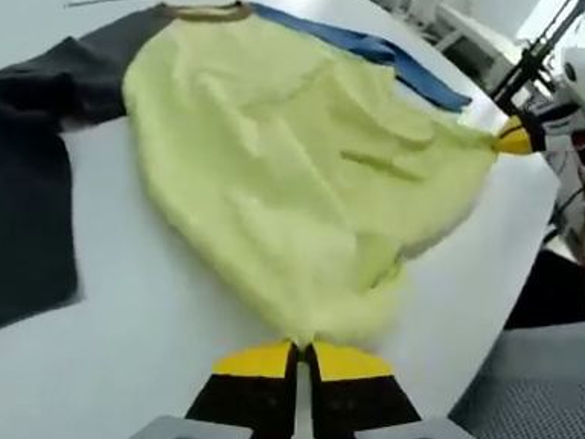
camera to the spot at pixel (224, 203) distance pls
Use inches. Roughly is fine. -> 7 inches
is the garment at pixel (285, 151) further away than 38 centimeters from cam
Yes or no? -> no
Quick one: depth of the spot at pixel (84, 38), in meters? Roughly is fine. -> 0.24 meters
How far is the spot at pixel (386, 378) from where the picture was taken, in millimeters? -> 85 millimeters
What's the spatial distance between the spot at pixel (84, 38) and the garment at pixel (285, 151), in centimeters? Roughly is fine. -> 25 centimeters
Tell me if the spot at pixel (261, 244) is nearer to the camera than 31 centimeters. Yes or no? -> yes
